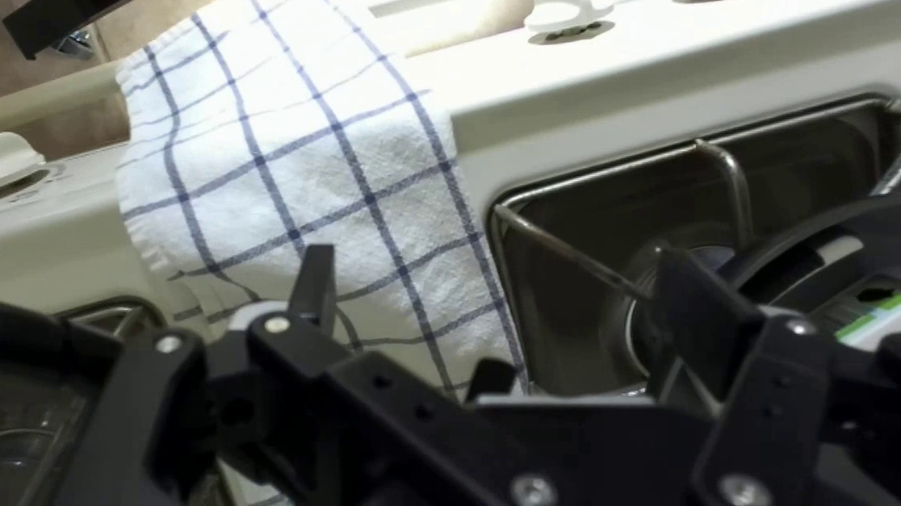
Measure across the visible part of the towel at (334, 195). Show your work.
Physical size ≈ 14.6 cm
Opposite edges: (167, 279), (452, 137)
Size in pixels = √((452 - 167)² + (279 - 137)²) = 318 px
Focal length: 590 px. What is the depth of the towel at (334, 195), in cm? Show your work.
Distance = focal length · physical size / size in pixels = 590 · 14.6 / 318 = 27.1 cm
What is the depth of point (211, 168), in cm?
27.4
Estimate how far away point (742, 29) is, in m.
0.281
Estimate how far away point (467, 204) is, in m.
0.281
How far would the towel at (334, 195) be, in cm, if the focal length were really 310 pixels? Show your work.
Distance = focal length · physical size / size in pixels = 310 · 14.6 / 318 = 14.2 cm
